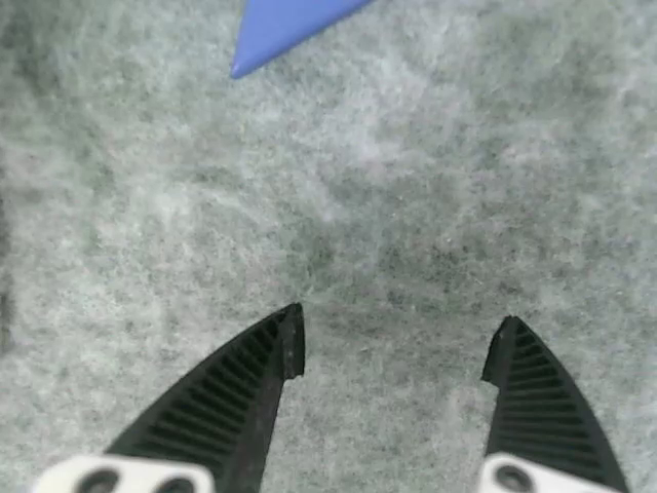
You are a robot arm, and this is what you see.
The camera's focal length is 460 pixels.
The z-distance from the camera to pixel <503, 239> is 126 millimetres.
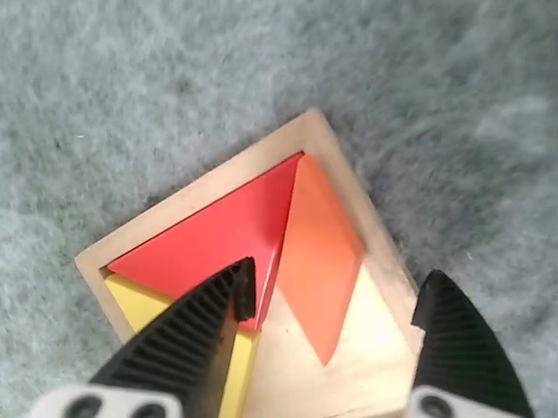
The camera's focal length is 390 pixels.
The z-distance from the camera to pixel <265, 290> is 141 millimetres.
